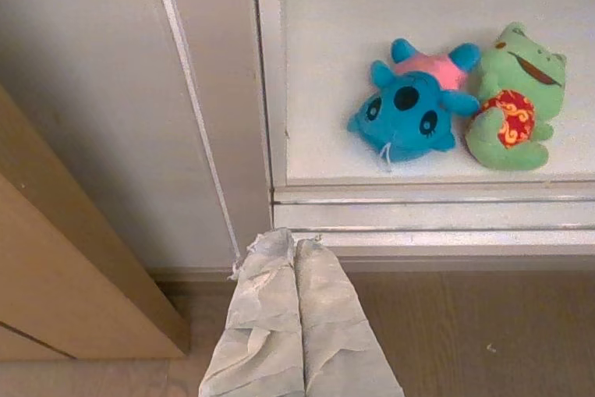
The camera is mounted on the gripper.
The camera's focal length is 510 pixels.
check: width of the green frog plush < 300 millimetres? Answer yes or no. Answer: yes
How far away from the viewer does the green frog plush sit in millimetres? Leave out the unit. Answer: 666
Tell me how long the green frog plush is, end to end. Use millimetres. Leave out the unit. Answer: 187
